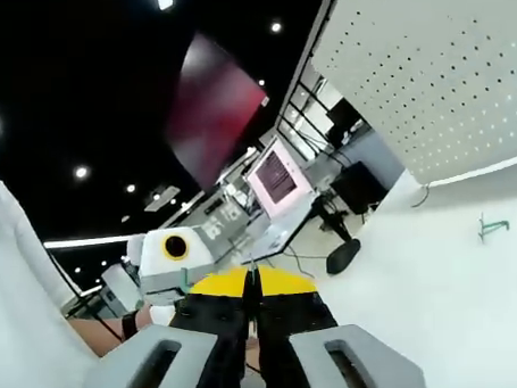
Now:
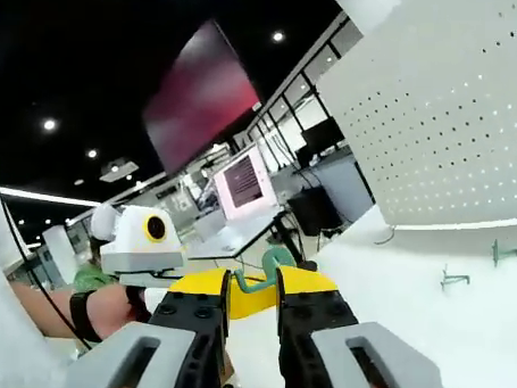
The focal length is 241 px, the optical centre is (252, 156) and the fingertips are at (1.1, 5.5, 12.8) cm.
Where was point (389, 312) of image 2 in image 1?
[431, 275]
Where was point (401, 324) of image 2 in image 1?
[444, 286]
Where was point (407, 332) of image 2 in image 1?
[451, 294]
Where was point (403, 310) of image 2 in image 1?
[446, 270]
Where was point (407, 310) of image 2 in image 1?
[449, 269]
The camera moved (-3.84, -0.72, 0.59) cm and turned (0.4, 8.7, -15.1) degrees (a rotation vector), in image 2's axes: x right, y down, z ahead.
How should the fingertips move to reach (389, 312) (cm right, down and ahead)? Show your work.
Same point in image 1: (431, 275)
Lens distortion: significant, but it mostly cancels in the depth
With the camera's turn undone = (431, 275) rotated by (-0.4, -8.7, 15.1) degrees = (348, 302)
Disparity in x = 348 - 389 = -41 px
Pixels from centre = 348 - 252 = 96 px
Depth = (focal length * move right - pixels from centre * move ahead) / disparity = (241 * (-3.84) - 96 * 0.59) / (-41) = (-925.44 - 56.64) / (-41) = -982.08 / (-41) = 24.0 cm
Right of the camera: about 18.8 cm
Down from the camera: about 21.5 cm
From the fingertips = (right, down, depth) - fingertips = (18.8, 21.5, 24.0) - (1.1, 5.5, 12.8) = (17.7, 16.0, 11.2) cm
Between the fingers? no
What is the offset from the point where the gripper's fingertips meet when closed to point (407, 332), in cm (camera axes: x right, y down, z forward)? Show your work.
Same point in image 1: (451, 294)
Lens distortion: too large to triangulate
Estimated depth: about 18.6 cm
Right of the camera: about 18.8 cm
Down from the camera: about 21.5 cm
From the fingertips = (right, down, depth) - fingertips = (18.8, 21.5, 18.6) - (1.1, 5.5, 12.8) = (17.7, 16.0, 5.8) cm
Between the fingers? no
